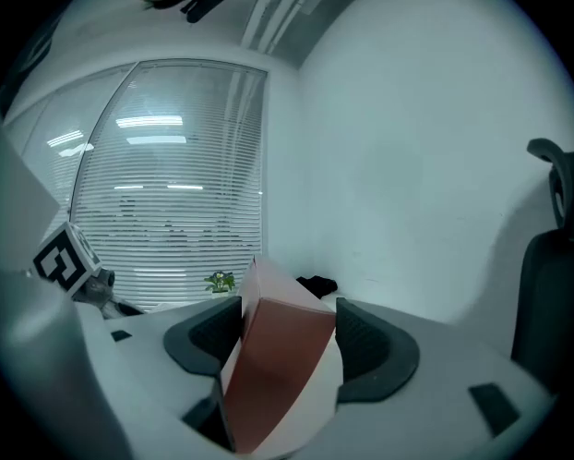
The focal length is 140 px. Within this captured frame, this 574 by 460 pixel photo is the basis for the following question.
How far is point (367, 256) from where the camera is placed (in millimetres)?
489

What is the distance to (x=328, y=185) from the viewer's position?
26.65 inches

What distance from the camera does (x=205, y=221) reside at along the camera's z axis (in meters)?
0.604

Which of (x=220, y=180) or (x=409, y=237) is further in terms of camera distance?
(x=220, y=180)

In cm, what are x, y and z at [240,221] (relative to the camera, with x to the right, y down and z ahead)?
(-23.5, -4.4, 68.3)

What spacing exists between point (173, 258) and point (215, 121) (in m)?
0.766

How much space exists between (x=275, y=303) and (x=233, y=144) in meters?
0.848

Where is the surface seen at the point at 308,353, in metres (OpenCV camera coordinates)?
(0.014, 0.081, 0.074)

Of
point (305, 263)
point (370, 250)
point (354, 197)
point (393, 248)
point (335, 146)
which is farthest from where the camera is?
point (305, 263)

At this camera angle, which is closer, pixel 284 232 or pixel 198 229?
pixel 198 229

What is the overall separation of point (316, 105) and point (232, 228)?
917 mm

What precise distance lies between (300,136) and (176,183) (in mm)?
790

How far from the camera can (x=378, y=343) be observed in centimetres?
4.4

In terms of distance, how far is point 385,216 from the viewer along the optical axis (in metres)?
0.424

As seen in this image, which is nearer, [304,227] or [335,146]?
[335,146]

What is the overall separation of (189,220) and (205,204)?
4.10 inches

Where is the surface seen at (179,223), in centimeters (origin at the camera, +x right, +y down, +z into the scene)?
(-49.2, -3.1, 54.8)

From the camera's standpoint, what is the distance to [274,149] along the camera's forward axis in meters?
0.743

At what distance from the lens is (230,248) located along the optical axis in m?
0.650

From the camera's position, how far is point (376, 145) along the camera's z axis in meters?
0.427

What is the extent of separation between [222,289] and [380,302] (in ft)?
1.985

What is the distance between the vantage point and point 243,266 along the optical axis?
2.195 ft

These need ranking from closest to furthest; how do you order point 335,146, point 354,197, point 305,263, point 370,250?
point 370,250 < point 354,197 < point 335,146 < point 305,263
